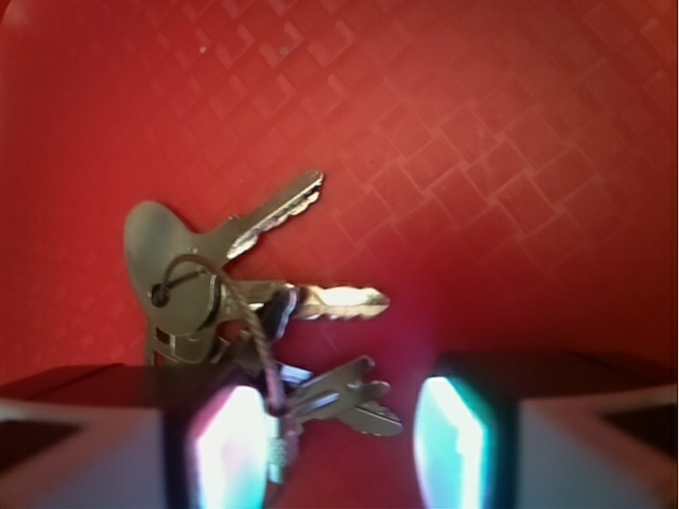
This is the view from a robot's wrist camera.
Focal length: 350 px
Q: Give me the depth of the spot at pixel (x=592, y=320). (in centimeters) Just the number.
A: 6.7
